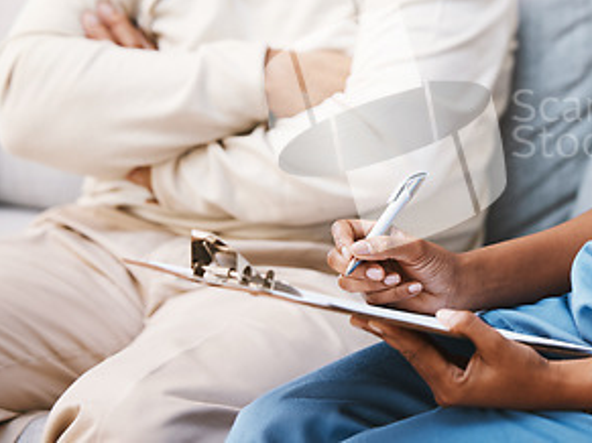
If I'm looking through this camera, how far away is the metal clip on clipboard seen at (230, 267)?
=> The metal clip on clipboard seen at (230, 267) sits about 145.1cm away.
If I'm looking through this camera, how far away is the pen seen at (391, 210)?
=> The pen seen at (391, 210) sits about 147.0cm away.
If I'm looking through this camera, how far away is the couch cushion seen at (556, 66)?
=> The couch cushion seen at (556, 66) sits about 201.8cm away.
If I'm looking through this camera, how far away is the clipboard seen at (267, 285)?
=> The clipboard seen at (267, 285) sits about 138.8cm away.
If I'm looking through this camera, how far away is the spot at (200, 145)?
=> The spot at (200, 145) sits about 192.0cm away.
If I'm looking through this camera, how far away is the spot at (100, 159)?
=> The spot at (100, 159) sits about 190.5cm away.
